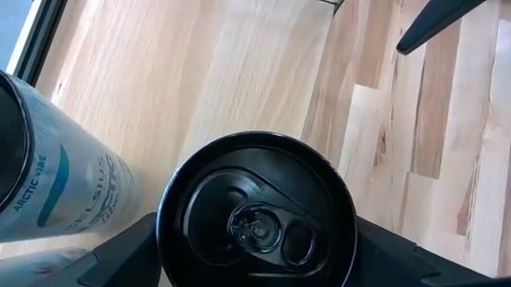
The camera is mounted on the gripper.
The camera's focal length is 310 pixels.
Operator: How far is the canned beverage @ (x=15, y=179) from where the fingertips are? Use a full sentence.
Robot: The canned beverage @ (x=15, y=179) is located 72 mm from the end effector's fingertips.
